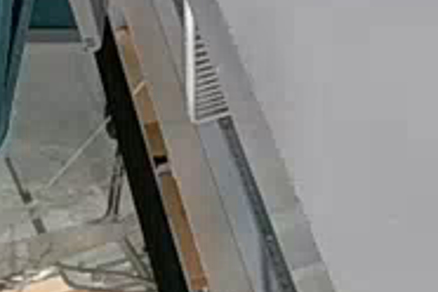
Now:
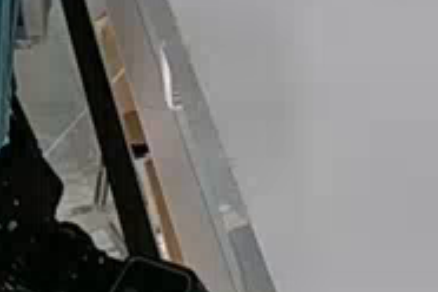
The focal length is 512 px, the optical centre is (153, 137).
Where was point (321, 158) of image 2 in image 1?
[371, 167]
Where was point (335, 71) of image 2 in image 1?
[382, 87]
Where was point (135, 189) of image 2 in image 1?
[157, 201]
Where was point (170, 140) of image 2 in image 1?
[191, 150]
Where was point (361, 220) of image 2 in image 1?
[409, 224]
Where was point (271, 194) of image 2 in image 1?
[326, 199]
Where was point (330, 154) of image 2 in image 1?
[379, 163]
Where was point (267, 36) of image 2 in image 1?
[317, 54]
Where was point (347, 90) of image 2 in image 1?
[393, 105]
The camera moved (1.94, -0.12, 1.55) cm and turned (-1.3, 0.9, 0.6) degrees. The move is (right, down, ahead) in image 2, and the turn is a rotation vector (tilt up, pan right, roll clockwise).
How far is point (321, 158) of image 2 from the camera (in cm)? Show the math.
In image 1: (371, 167)
Lens distortion: small
With the camera's turn undone = (371, 167) rotated by (1.3, -0.9, -0.6) degrees = (362, 153)
Shift in x = 362 - 321 = 41 px
Pixels from centre = 362 - 153 = 209 px
Depth = (focal length * move right - pixels from centre * move ahead) / shift = (512 * 1.94 - 209 * 1.55) / 41 = (993.28 - 323.95) / 41 = 669.33 / 41 = 16.3 cm
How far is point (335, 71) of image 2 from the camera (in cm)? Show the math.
In image 1: (382, 87)
Lens distortion: small
With the camera's turn undone = (382, 87) rotated by (1.3, -0.9, -0.6) degrees = (372, 73)
Shift in x = 372 - 335 = 37 px
Pixels from centre = 372 - 153 = 219 px
Depth = (focal length * move right - pixels from centre * move ahead) / shift = (512 * 1.94 - 219 * 1.55) / 37 = (993.28 - 339.45) / 37 = 653.83 / 37 = 17.7 cm
